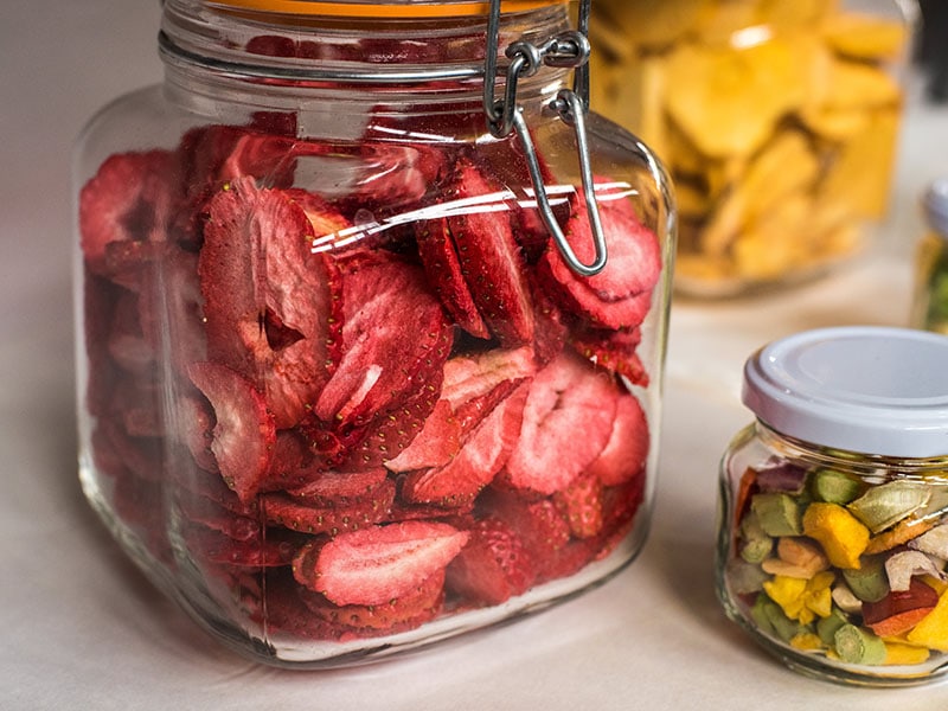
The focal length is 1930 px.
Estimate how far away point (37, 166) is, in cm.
50.4
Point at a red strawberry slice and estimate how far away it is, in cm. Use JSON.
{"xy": [268, 295], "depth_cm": 31.9}
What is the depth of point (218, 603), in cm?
34.0
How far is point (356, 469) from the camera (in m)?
0.323
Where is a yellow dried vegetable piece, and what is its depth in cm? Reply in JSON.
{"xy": [732, 94], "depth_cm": 47.0}
